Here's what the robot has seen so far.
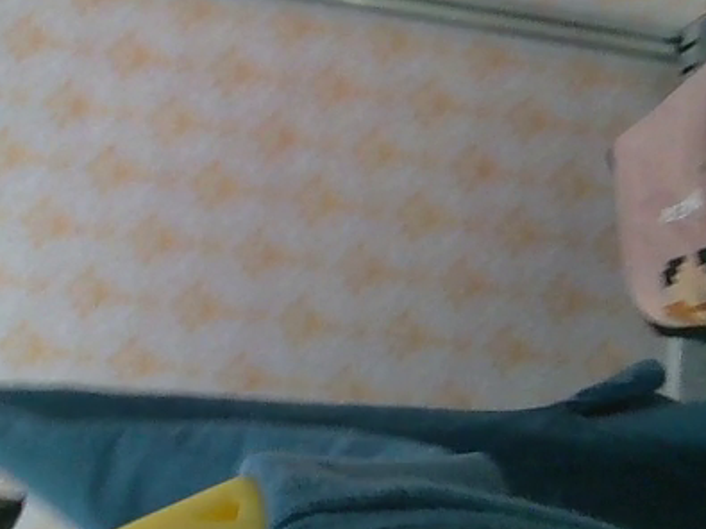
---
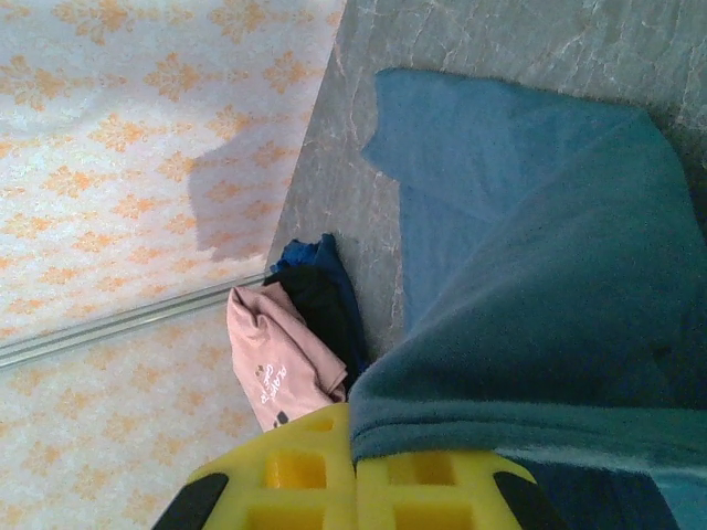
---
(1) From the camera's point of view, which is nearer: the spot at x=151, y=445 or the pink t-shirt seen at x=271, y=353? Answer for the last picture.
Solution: pink t-shirt seen at x=271, y=353
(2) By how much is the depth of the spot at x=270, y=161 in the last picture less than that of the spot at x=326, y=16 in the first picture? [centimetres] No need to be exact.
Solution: 21
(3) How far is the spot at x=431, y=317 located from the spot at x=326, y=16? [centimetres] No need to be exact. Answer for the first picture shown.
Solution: 38
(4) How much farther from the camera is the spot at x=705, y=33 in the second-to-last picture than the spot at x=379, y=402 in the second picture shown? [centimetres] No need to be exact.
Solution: 74
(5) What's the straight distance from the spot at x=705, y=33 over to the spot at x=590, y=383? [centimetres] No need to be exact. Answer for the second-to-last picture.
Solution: 42
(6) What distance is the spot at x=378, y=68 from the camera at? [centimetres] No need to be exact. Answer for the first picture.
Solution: 85
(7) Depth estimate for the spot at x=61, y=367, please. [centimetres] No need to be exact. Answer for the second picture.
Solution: 80
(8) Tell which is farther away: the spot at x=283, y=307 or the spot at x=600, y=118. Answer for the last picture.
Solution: spot at x=283, y=307
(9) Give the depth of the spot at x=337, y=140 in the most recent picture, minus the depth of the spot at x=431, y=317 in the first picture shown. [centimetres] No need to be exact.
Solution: -33
